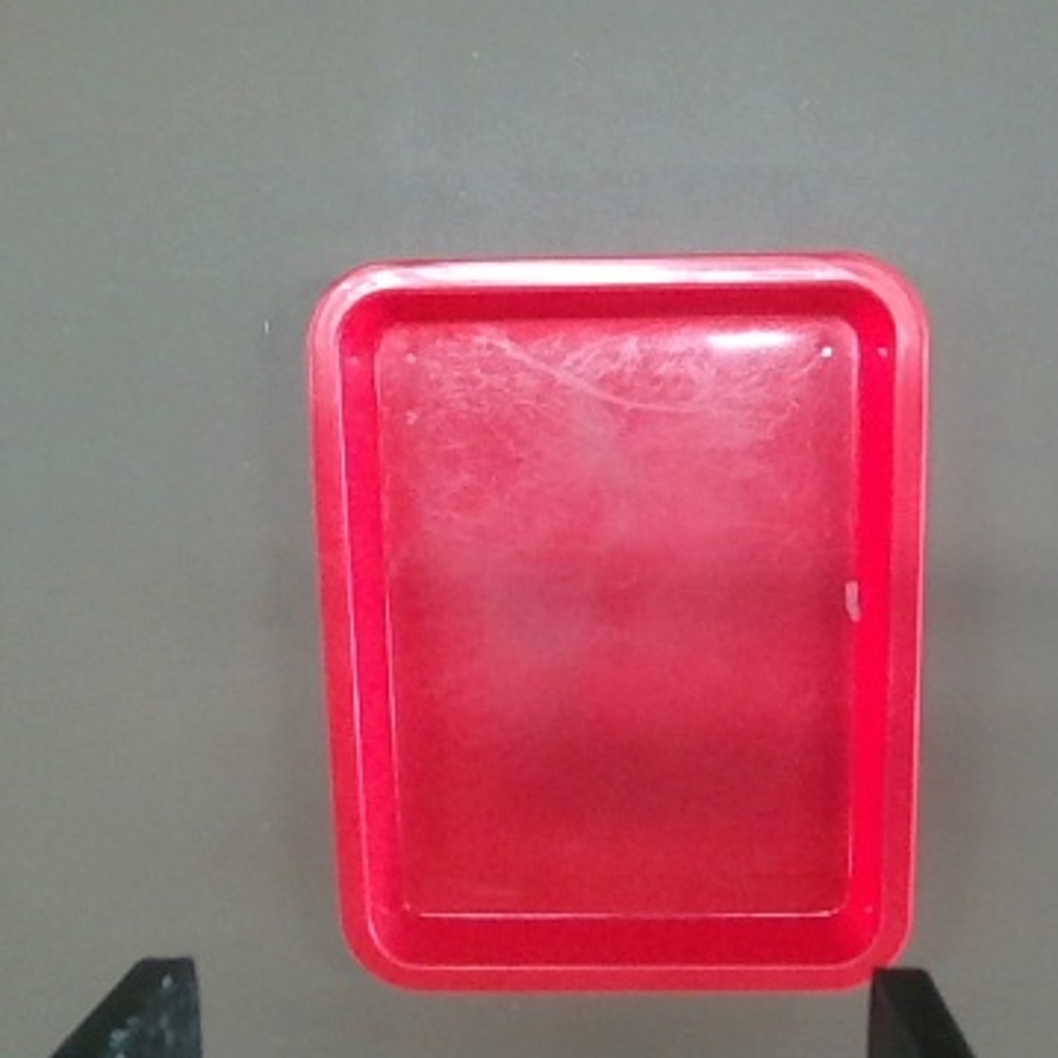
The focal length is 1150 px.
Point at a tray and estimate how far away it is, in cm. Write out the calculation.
Position in the image: (623, 484)
Edge pixels: (618, 260), (618, 988)
Size in the image = 988 - 260 = 728 px
Actual size ≈ 33.4 cm
Distance from the camera = focal length * actual size / size in the image = 1150 * 33.4 / 728 = 52.8 cm
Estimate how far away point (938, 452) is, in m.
0.52
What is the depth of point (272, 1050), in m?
0.58
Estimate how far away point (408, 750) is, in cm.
54.9
